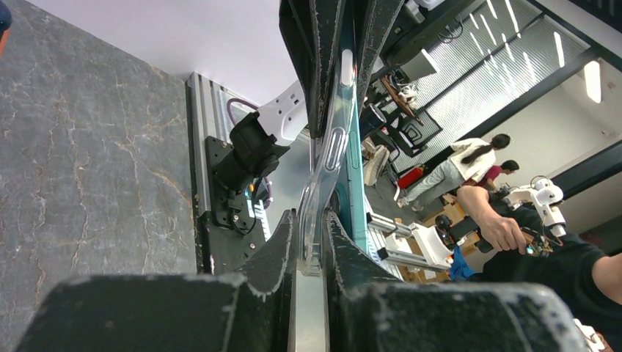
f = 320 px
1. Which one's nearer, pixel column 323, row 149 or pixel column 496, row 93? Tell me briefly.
Pixel column 323, row 149 is closer.
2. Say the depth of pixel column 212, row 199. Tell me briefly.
Maybe 52.2 cm.
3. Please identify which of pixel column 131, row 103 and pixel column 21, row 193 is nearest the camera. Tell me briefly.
Pixel column 21, row 193 is closer.
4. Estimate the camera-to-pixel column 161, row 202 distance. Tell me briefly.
Looks like 45.6 cm.
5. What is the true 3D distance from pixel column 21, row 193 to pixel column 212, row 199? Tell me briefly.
About 23.7 cm, straight-line.
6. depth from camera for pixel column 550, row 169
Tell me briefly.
Close to 365.0 cm.
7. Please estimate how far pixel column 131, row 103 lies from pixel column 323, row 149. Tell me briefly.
~50.7 cm
